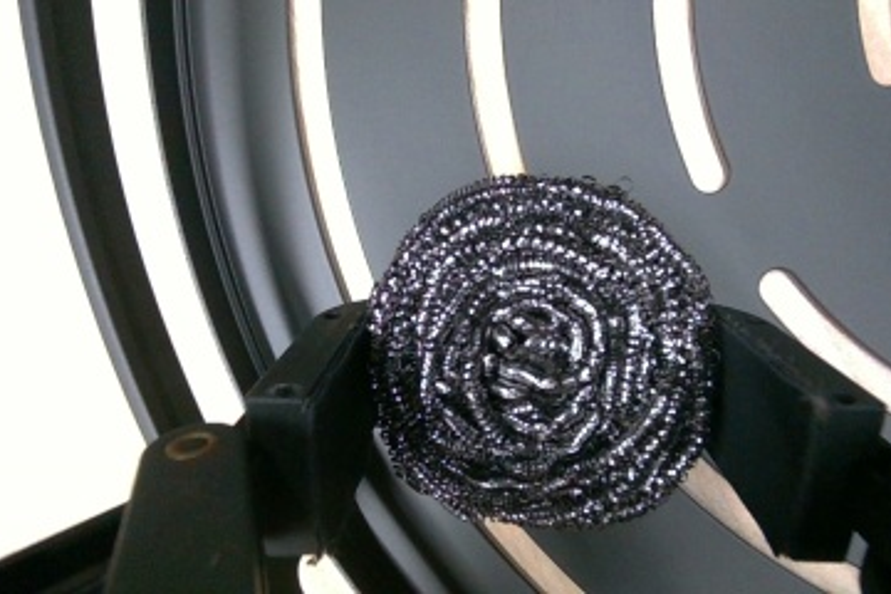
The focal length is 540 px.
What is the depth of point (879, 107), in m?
0.112
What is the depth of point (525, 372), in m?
0.069
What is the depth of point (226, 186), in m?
0.124
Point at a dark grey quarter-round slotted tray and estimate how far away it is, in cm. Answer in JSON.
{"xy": [830, 209], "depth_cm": 11.5}
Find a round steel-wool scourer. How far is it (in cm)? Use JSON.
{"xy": [543, 337], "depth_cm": 6.9}
